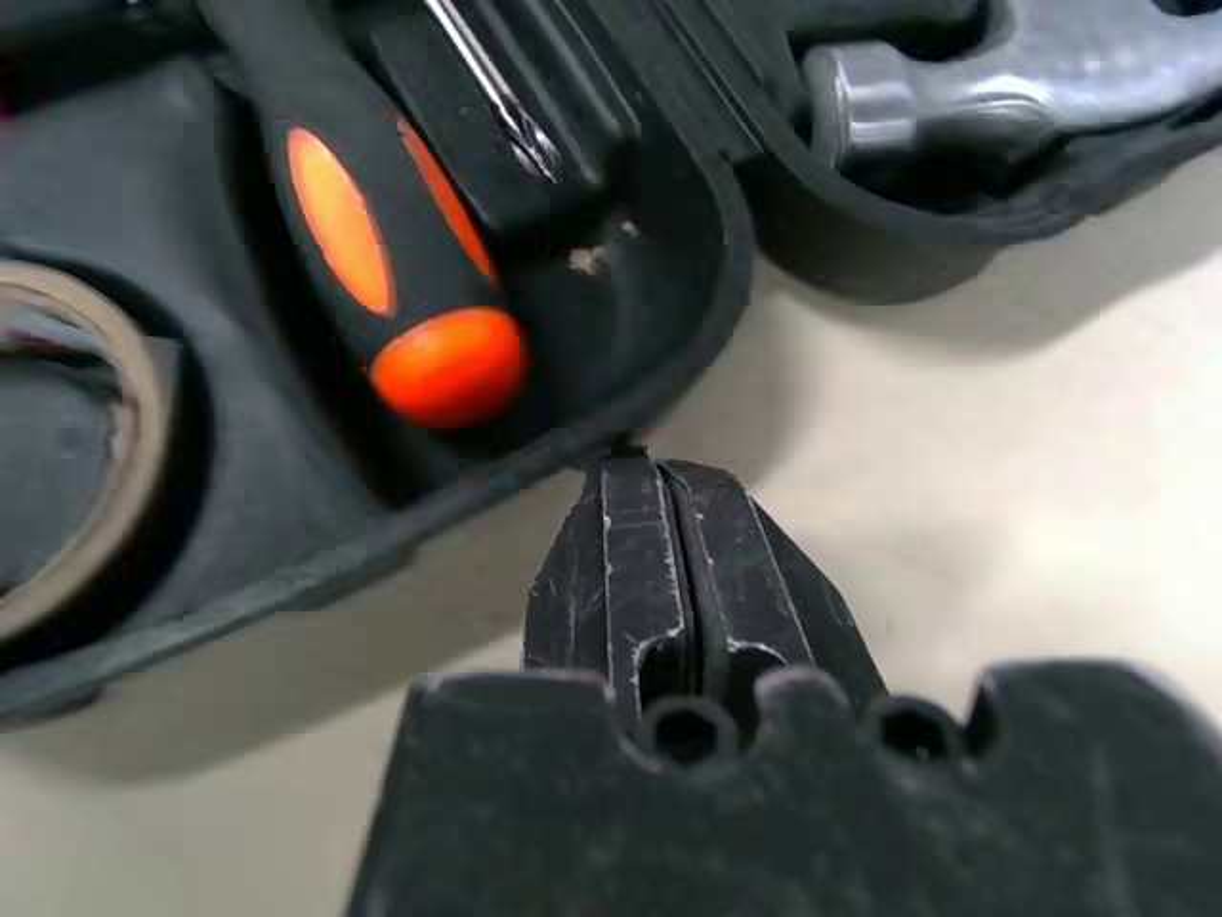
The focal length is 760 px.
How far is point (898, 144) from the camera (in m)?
0.126
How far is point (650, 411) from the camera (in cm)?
9.6
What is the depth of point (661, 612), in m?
0.071
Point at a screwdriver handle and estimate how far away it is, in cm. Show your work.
Pixel: (401, 268)
Edges: (295, 234), (440, 165)
Apparent span = sqrt((440 - 295)^2 + (234 - 165)^2) = 161 px
Real span ≈ 2.5 cm
Distance from the camera = focal length * real span / apparent span = 760 * 2.5 / 161 = 11.8 cm
